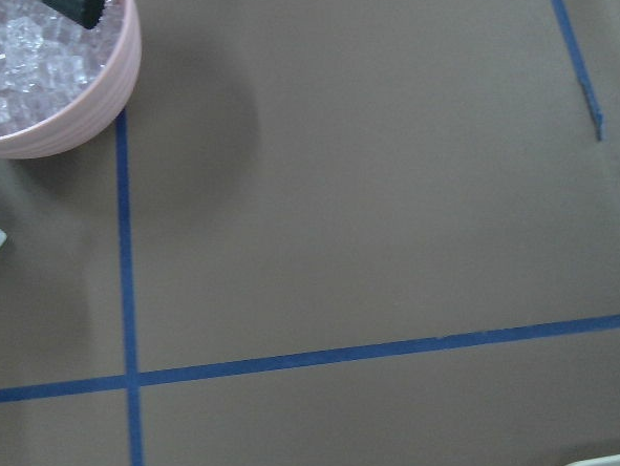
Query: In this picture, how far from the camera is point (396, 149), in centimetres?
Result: The camera is 40.7 centimetres from point (396, 149).
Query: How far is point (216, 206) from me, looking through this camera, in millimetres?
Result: Looks like 400 millimetres.
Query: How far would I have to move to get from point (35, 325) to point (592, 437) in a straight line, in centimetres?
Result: roughly 42.4 centimetres
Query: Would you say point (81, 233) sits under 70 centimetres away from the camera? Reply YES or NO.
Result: YES
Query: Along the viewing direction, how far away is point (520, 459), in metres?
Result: The depth is 0.345 metres.
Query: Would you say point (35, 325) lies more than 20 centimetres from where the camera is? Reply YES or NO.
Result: YES
